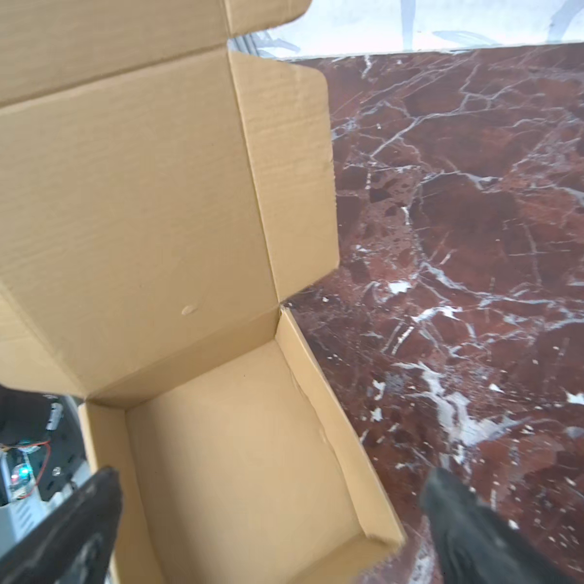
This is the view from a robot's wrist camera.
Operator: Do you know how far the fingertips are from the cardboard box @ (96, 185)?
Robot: 12.9 cm.
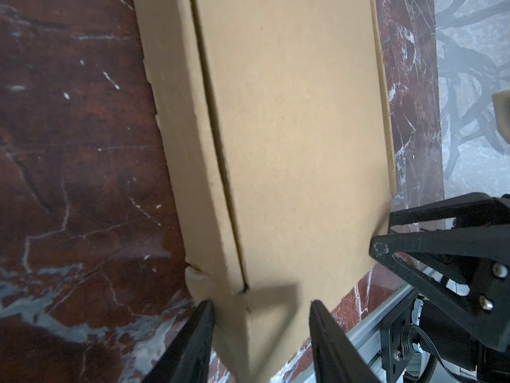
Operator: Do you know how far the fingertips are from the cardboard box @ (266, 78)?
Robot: 9.3 cm.
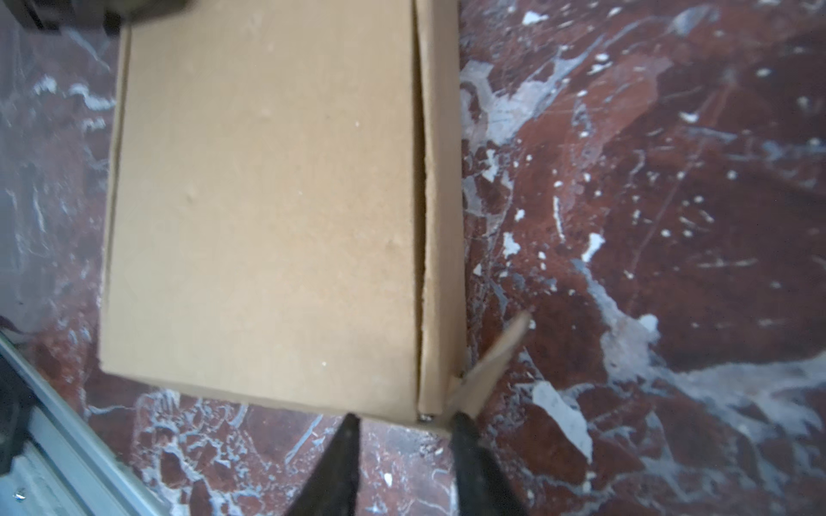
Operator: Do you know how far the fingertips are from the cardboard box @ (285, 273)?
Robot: 6.2 cm.
